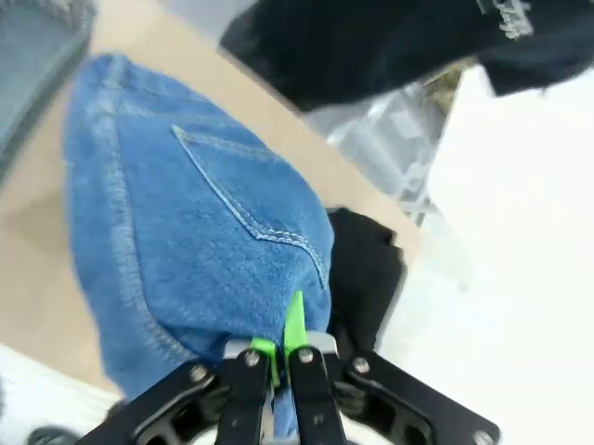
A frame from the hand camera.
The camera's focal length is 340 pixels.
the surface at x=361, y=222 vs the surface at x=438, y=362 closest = the surface at x=361, y=222
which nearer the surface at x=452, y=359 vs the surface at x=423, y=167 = the surface at x=452, y=359
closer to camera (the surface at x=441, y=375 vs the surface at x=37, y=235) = the surface at x=37, y=235
